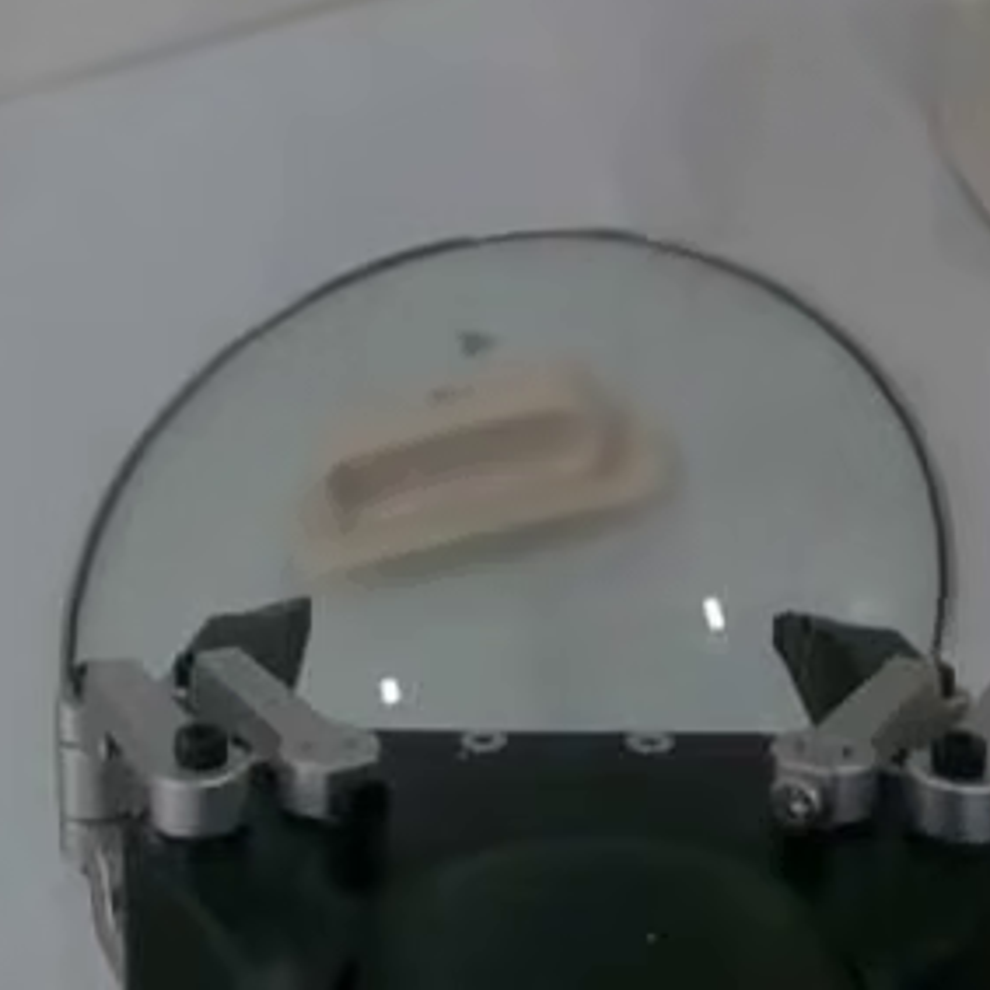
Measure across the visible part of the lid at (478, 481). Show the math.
True span ≈ 27.2 cm
Edges: (117, 481), (928, 481)
Span in pixels = 928 - 117 = 811 px
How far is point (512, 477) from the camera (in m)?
0.343
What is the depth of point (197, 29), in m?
0.608
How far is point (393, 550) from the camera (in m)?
0.338
